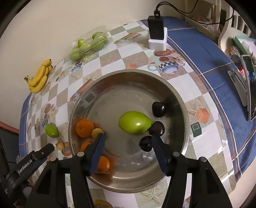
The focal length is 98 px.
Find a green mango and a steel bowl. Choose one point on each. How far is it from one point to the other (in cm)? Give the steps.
Green mango: at (135, 122), depth ~ 15.2 cm
Steel bowl: at (179, 102), depth ~ 14.3 cm
Difference across the image ~ 7.9 cm
Depth difference = 15.2 - 14.3 = 0.9 cm
Total distance = sqrt(difference across the image**2 + depth difference**2) = sqrt(7.9**2 + 0.9**2) = 8.0 cm
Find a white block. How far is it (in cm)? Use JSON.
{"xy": [157, 44], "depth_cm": 21.5}
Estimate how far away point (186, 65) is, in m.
0.193
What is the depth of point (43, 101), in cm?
32.0
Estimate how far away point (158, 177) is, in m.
0.120
